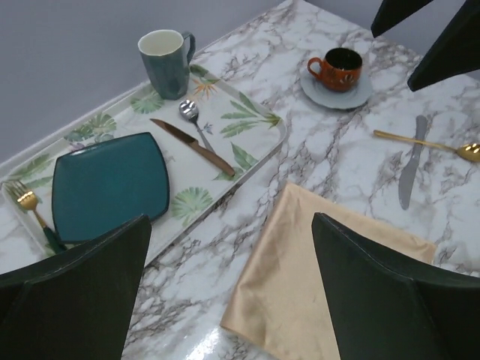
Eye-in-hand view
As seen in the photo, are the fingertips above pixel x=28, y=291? Yes.
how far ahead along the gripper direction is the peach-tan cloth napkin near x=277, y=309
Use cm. 5 cm.
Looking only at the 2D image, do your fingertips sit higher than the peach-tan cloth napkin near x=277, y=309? Yes.
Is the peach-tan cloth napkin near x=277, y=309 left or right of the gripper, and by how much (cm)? Right 6 cm.
